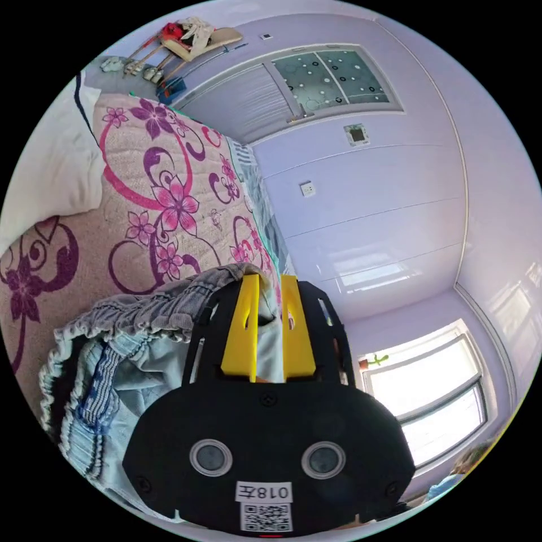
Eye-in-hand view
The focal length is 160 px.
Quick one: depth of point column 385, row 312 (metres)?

2.025

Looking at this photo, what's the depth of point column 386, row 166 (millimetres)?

1085

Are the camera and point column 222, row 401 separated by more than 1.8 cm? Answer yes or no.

yes

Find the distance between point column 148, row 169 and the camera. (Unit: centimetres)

25.3

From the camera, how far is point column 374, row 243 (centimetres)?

153.5

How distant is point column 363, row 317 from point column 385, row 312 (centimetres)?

37.5

